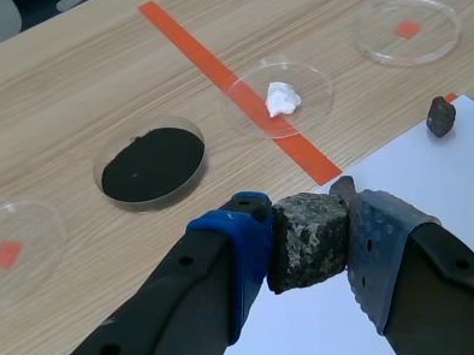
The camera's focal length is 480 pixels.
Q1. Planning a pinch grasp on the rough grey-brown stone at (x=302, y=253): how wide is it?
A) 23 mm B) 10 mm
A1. A)

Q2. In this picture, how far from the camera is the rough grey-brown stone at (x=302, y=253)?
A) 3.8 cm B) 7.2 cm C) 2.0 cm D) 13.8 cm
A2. D)

